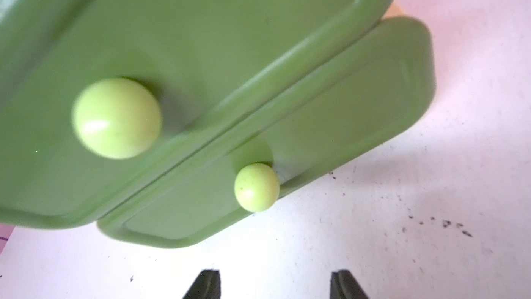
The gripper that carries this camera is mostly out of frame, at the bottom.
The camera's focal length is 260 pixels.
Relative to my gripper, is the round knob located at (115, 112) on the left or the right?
left

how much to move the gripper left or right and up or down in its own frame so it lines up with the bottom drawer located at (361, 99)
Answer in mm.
35 right; 53 up

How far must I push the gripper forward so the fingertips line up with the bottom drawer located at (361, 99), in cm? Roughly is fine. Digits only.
4

